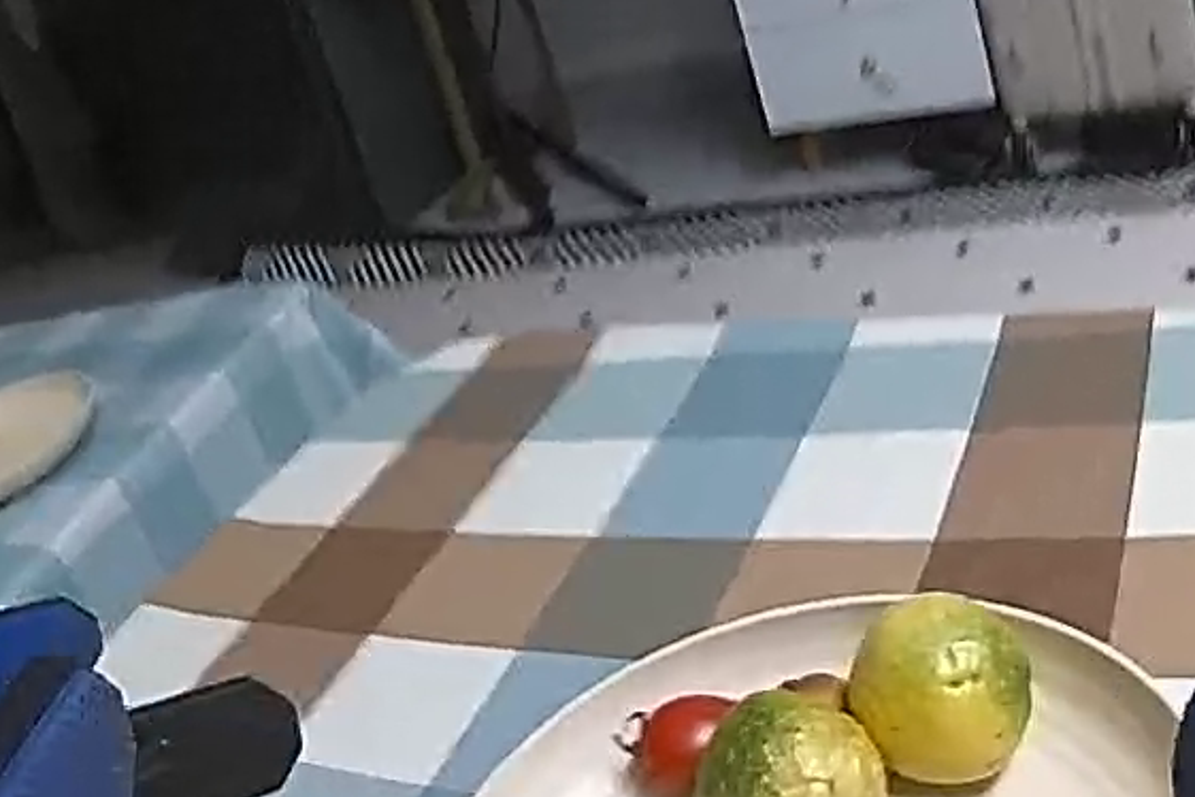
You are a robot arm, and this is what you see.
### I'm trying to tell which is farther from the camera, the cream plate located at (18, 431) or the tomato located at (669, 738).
cream plate

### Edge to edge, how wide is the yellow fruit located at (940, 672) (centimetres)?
4.5

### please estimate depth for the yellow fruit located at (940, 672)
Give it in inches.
12.1

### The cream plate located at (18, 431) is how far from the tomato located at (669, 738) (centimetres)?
79.5

